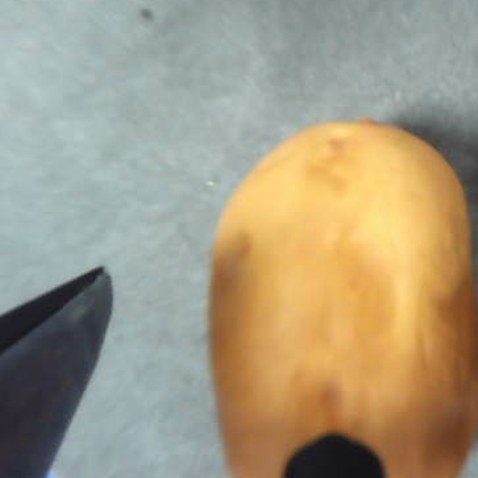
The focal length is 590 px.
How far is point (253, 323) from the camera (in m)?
0.113
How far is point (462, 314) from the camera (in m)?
0.118
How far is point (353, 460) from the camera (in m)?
0.088
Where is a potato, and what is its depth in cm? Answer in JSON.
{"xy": [346, 331], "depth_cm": 10.7}
